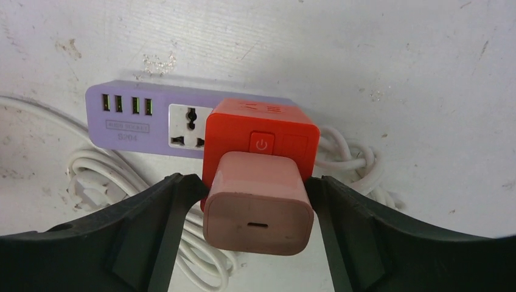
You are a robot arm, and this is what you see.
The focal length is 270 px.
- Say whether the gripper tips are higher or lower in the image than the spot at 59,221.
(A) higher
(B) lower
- (A)
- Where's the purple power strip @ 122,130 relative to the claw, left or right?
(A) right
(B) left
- (B)
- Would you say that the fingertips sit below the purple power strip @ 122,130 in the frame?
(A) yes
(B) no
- (A)
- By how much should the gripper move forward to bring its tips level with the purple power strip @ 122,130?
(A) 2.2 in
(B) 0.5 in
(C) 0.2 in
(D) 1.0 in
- (A)
